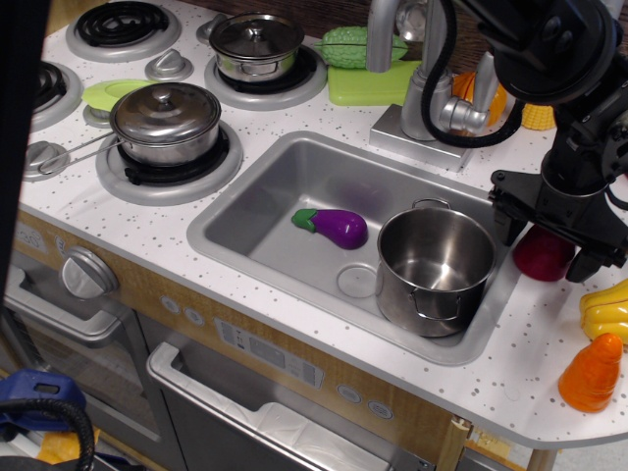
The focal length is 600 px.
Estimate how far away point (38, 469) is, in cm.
25.5
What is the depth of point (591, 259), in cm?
40.4
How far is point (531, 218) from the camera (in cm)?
42.9
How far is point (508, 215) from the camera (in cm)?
42.7
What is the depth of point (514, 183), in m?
0.42
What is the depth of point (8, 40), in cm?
11.4
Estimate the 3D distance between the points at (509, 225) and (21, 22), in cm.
38.1
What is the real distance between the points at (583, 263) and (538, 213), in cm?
4.6
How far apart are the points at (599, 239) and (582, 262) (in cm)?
2.1
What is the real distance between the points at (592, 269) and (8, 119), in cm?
38.8
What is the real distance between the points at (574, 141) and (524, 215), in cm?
10.4
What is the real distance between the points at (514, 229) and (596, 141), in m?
0.13
